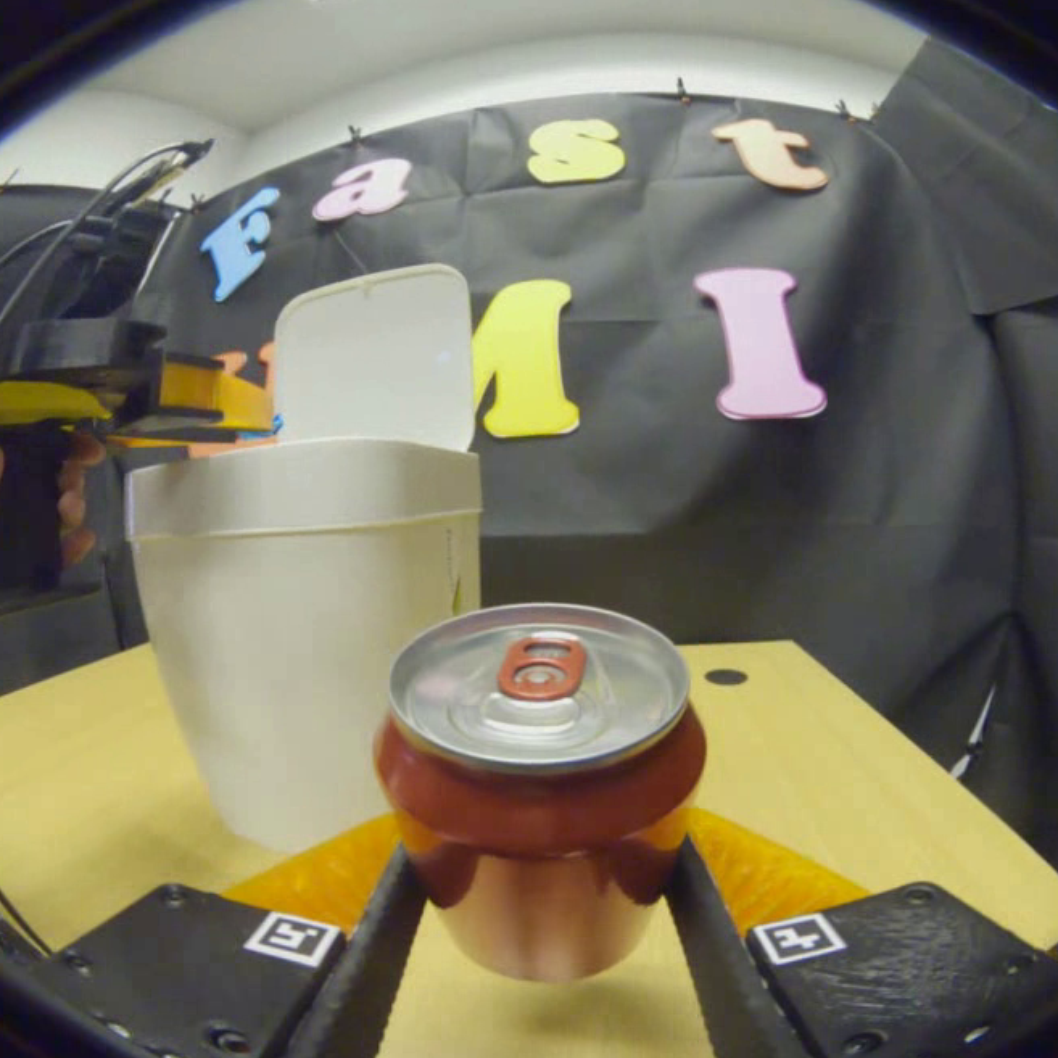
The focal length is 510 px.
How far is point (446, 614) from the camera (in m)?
0.31
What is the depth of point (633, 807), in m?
0.08
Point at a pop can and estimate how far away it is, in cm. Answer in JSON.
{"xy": [540, 751], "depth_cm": 7.6}
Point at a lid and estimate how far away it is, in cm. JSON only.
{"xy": [533, 686], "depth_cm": 9.0}
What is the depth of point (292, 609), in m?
0.23
